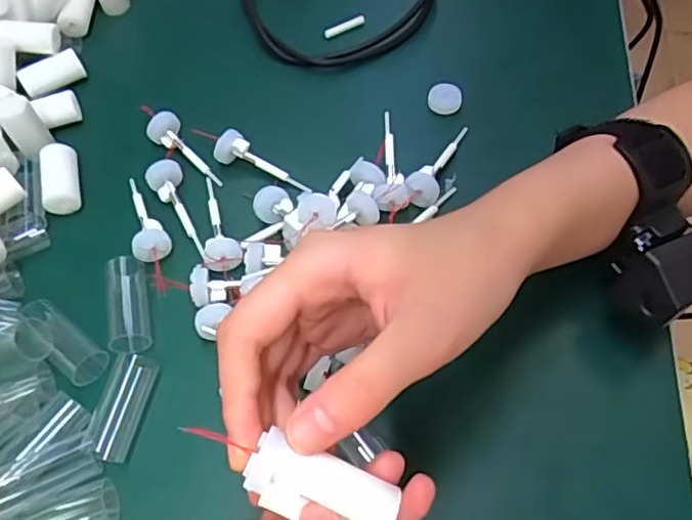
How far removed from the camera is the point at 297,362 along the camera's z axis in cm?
24.6

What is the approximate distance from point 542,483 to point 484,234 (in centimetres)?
12.6

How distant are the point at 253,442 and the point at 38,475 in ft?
0.471

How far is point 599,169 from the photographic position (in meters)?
0.277

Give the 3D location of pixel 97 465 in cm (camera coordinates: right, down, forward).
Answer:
(-11.5, 9.5, 29.0)

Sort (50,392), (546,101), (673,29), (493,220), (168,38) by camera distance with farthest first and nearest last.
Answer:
(673,29) → (168,38) → (546,101) → (50,392) → (493,220)

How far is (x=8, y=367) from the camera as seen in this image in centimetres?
31.4

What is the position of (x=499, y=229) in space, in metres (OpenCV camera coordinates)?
(0.059, -0.012, 0.240)

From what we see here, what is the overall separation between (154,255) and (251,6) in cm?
20.1

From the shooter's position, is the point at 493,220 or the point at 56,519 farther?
the point at 56,519

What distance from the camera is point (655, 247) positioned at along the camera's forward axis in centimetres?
29.2

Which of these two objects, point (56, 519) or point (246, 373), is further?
point (56, 519)

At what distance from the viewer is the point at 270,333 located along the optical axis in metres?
0.210

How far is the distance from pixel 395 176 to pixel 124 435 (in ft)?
0.650

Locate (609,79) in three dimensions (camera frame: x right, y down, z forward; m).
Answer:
(0.175, -0.120, 0.415)

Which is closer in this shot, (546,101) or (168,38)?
(546,101)

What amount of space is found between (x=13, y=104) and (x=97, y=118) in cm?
5.2

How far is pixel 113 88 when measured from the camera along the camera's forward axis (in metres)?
0.423

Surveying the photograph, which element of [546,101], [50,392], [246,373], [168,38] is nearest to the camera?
[246,373]

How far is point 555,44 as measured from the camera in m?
0.446

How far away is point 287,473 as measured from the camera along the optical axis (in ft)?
0.635

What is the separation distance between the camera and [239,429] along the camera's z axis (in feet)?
0.664

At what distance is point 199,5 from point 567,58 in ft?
0.942
